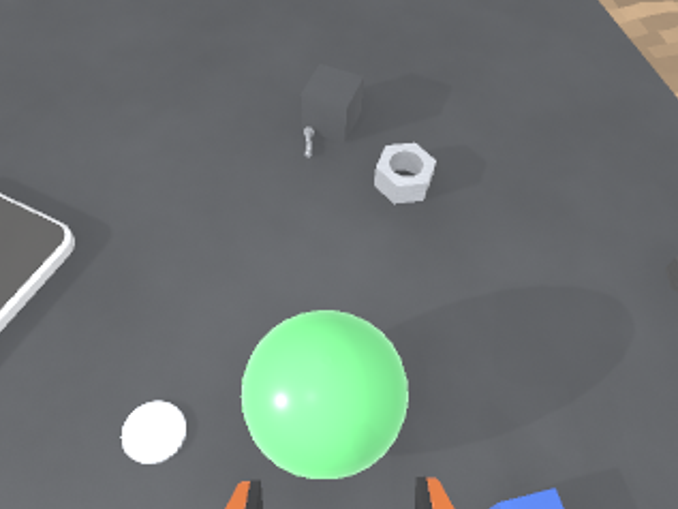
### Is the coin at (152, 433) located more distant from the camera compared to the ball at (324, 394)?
Yes

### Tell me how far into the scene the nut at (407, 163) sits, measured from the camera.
About 29.2 cm

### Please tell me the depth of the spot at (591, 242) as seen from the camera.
About 27.6 cm

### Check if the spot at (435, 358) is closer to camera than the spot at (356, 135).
Yes

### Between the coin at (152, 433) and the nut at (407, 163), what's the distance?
About 17.0 cm

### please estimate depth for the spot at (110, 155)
About 29.5 cm

